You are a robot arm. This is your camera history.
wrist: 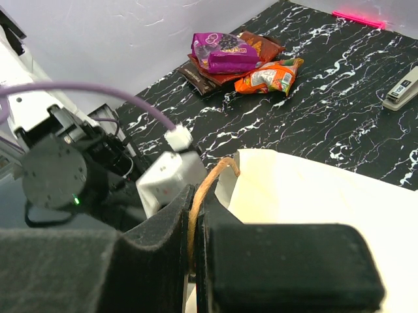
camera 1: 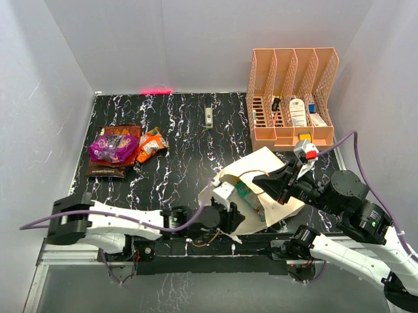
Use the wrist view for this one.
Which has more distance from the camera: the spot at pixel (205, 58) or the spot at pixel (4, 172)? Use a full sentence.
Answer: Between the spot at pixel (205, 58) and the spot at pixel (4, 172), the one that lies farther from the camera is the spot at pixel (4, 172).
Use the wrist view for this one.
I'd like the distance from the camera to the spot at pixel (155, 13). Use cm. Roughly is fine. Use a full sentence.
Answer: The camera sees the spot at pixel (155, 13) at a depth of 74 cm.
